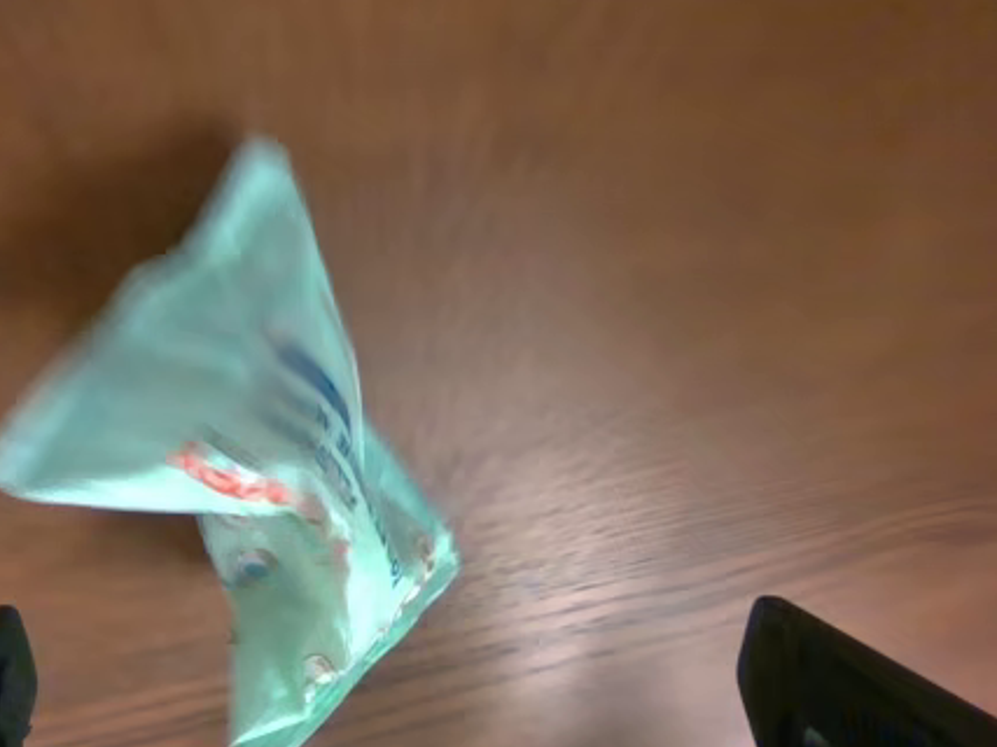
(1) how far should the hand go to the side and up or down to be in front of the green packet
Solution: left 1.4 in and up 0.1 in
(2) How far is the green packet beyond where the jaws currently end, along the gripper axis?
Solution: about 2.2 in
